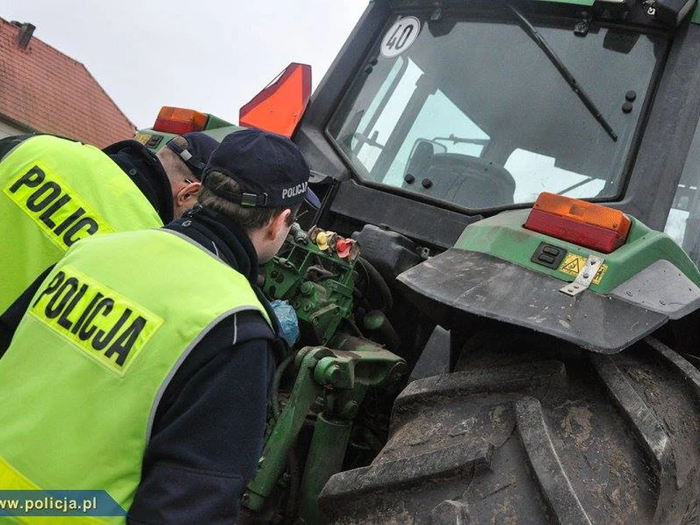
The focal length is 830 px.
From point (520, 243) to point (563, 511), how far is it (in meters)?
0.79

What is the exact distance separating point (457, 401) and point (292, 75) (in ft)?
6.82

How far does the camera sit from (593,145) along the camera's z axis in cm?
296

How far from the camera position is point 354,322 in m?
2.98

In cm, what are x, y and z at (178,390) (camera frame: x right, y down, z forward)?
(-31, 23, 150)

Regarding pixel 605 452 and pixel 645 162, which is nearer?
pixel 605 452

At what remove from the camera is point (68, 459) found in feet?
4.78

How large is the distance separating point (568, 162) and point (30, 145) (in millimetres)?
1811

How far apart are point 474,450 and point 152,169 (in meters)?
1.28

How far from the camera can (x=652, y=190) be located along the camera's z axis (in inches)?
108

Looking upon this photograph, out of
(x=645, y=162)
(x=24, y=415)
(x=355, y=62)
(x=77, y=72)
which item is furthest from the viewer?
(x=77, y=72)

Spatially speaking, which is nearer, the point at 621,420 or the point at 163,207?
the point at 621,420

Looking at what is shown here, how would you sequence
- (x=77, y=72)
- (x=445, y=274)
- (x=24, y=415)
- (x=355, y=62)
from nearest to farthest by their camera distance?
(x=24, y=415) < (x=445, y=274) < (x=355, y=62) < (x=77, y=72)

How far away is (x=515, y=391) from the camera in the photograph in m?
2.16

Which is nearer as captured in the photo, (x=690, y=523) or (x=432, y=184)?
(x=690, y=523)

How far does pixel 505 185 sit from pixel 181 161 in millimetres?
1181

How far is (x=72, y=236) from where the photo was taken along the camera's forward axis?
2109mm

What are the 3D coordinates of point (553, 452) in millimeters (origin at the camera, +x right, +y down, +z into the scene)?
(470, 439, 1915)

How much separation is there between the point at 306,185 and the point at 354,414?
950mm

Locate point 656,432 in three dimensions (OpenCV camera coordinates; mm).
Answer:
(738, 410, 1989)

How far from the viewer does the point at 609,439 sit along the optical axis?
202 centimetres

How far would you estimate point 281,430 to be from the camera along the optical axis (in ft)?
7.88

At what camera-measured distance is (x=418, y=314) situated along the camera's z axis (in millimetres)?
3038
